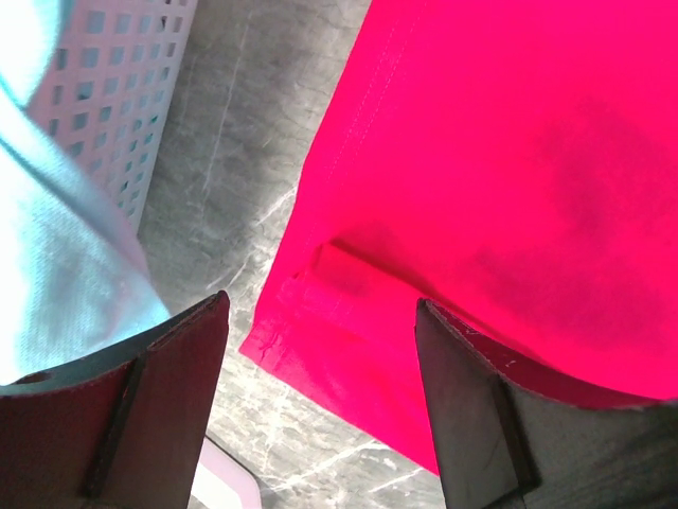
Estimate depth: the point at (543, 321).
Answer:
around 186 millimetres
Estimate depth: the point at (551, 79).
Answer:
around 151 millimetres
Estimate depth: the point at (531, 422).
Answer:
around 60 millimetres
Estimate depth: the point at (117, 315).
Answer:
around 152 millimetres
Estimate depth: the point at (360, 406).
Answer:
around 223 millimetres
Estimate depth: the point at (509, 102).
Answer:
around 158 millimetres
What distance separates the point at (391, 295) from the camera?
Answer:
around 195 millimetres
